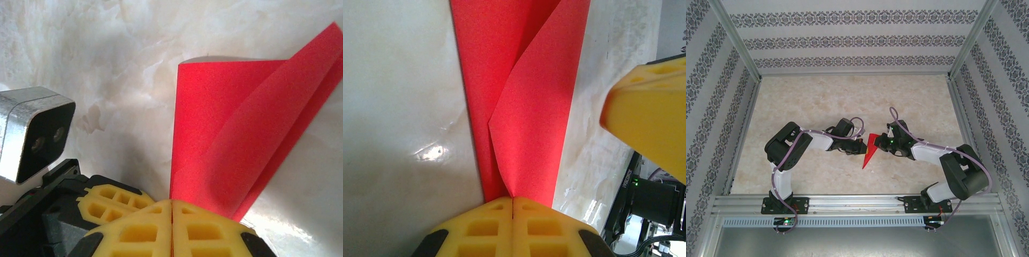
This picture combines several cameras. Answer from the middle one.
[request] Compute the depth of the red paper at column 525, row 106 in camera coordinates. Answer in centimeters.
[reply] Around 9.6 cm.
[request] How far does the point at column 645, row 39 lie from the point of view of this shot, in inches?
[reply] Around 12.0 in.
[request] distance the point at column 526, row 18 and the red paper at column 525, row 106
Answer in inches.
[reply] Around 1.5 in.
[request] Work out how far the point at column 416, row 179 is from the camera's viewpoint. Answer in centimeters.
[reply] Around 6.2 cm.
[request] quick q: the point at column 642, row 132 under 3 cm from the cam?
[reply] No.
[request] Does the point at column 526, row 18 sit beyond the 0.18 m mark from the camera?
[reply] No.
